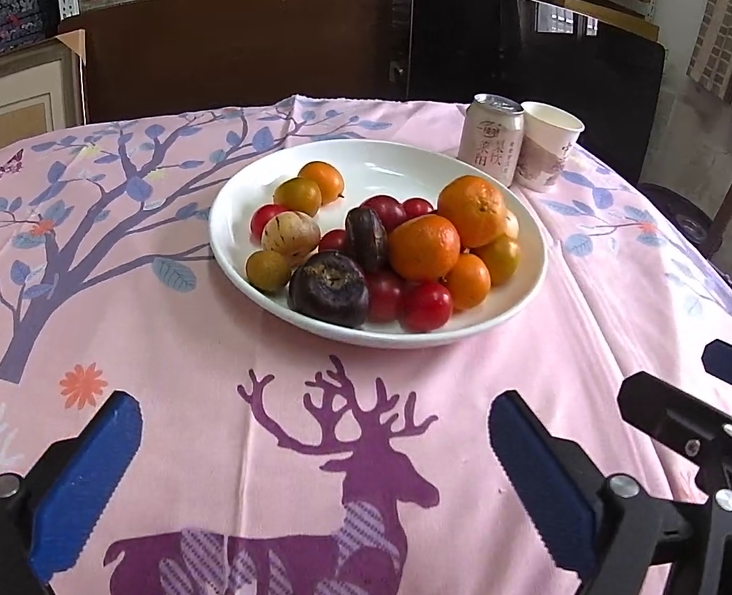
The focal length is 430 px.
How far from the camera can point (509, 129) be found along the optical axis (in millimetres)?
382

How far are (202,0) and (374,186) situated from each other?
870mm

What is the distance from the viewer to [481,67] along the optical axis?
3.327ft

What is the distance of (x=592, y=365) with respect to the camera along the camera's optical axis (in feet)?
0.885

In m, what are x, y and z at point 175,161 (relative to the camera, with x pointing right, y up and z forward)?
(-0.205, 0.148, 0.417)

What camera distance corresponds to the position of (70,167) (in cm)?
38.8

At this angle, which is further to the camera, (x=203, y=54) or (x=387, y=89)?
(x=387, y=89)

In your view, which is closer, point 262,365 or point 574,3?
point 262,365

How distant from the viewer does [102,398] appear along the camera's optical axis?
0.210 m

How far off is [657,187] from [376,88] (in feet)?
3.493

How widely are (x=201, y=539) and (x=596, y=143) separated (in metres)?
1.506

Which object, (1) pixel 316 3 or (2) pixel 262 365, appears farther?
(1) pixel 316 3

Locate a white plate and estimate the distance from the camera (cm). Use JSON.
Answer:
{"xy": [526, 265], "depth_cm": 30.5}

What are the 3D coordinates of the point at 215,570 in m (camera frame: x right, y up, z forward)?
(-0.064, -0.126, 0.158)

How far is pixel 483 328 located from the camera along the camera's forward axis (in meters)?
0.237

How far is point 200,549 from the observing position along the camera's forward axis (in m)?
0.164

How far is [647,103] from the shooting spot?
45.63 inches

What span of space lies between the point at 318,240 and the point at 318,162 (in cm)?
10.4
